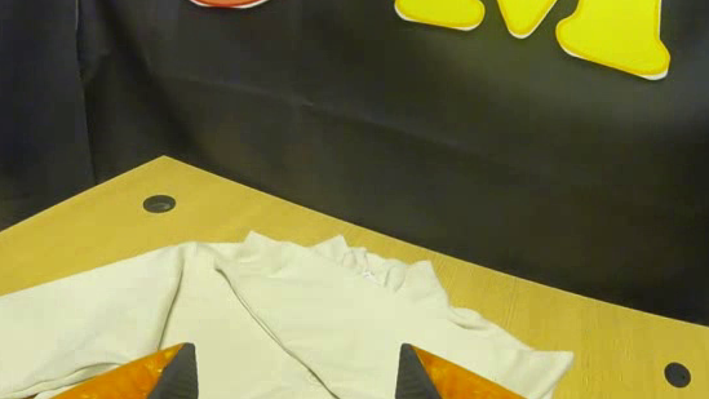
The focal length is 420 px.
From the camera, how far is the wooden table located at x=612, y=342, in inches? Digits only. 18.0
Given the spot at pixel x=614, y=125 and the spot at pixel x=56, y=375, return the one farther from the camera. spot at pixel x=614, y=125
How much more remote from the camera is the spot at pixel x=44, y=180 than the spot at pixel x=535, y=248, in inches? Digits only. 8.4
